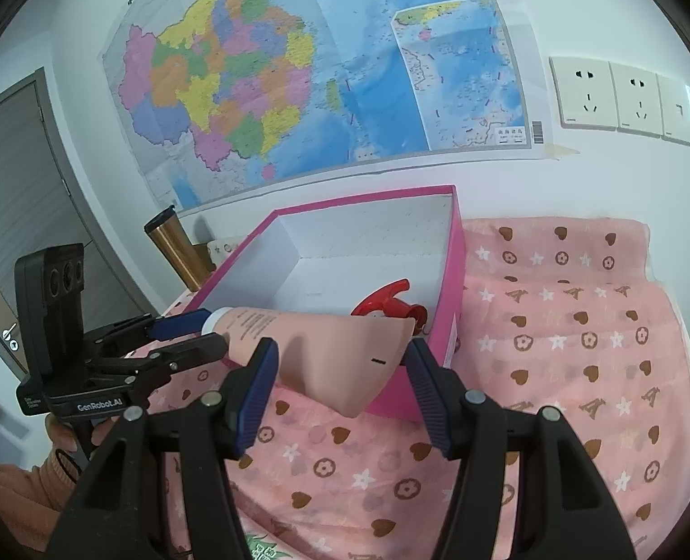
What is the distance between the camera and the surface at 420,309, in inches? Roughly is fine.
11in
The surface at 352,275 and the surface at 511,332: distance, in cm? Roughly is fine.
24cm
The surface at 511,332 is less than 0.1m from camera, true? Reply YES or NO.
NO
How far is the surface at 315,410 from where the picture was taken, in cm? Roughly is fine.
27cm
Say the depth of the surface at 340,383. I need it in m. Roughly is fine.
0.12m
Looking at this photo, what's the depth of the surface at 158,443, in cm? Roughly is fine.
6cm
